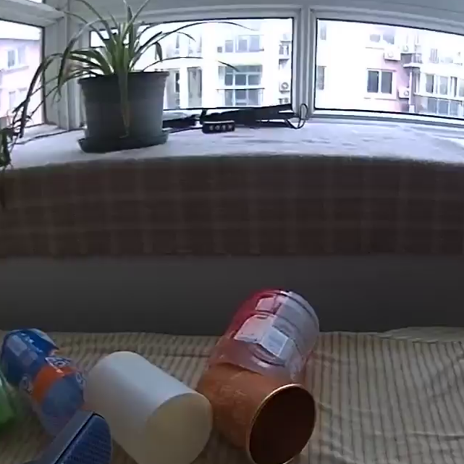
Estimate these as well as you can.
<question>Which way, left or right in the image, would the copper cup seen at (x=261, y=402) be shoved if the potted plant seen at (x=120, y=98) were pushed straight into it?
Options: left | right</question>
<answer>right</answer>
<question>Turn the picture a quarter turn counterclockwise: would the potted plant seen at (x=120, y=98) be below or above the copper cup seen at (x=261, y=402)?
Options: below | above</question>
<answer>below</answer>
<question>Would a camera move just long enough to touch the potted plant seen at (x=120, y=98) be too short to touch the white cup seen at (x=156, y=418)?
Options: no | yes</question>
<answer>no</answer>
<question>Would the camera flash's light be stronger by the time it reached the potted plant seen at (x=120, y=98) than at the white cup seen at (x=156, y=418)?
Options: yes | no</question>
<answer>no</answer>
<question>Seen through the back of a slide of this image, which side holds the white cup seen at (x=156, y=418), left or right?
Options: right | left</question>
<answer>right</answer>
